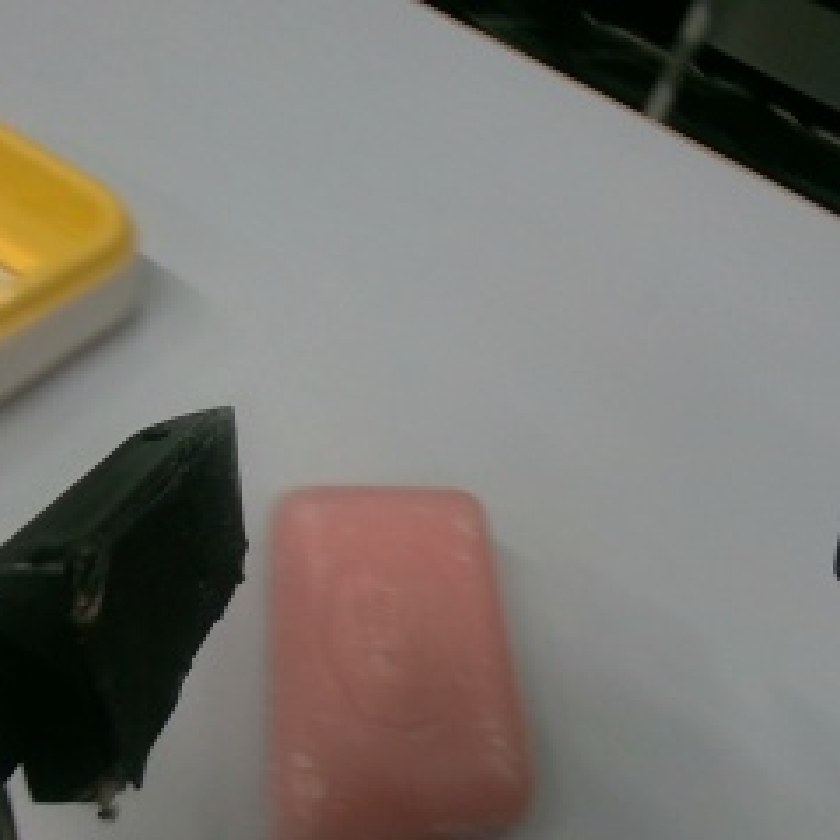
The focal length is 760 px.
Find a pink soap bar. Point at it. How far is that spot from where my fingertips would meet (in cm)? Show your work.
Where the fingertips would meet: at (524, 463), depth ~ 11.2 cm
Pink soap bar: at (400, 764), depth ~ 14.5 cm
Forward = object depth - fingertip depth = 14.5 - 11.2 = 3.3 cm
Right of the fingertips ~ -2.1 cm
Down from the fingertips ~ 5.9 cm
Straight-line distance = sqrt(forward**2 + right**2 + down**2) = sqrt(3.3**2 + (-2.1)**2 + 5.9**2) = 7.1 cm
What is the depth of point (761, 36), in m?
1.575
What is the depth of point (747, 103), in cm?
203.4
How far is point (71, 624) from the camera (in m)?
0.061
